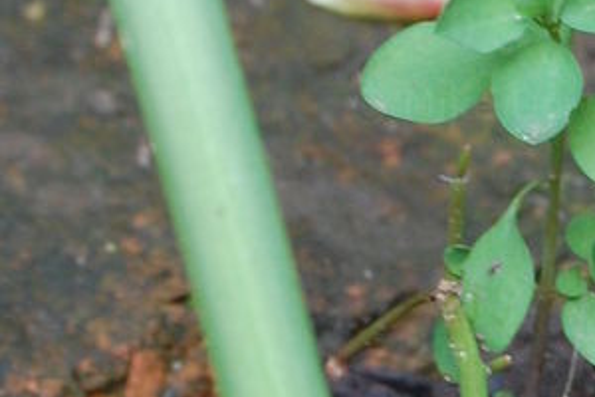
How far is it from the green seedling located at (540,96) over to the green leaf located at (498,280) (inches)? They're about 0.8 inches apart.
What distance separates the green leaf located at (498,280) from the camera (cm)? That's 26.6 centimeters.
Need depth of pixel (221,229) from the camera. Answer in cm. That's 20.8 centimeters.
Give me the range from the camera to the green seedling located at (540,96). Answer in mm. 255 millimeters or so.
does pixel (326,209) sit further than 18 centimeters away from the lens yes
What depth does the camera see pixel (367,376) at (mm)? Looks like 318 millimeters.
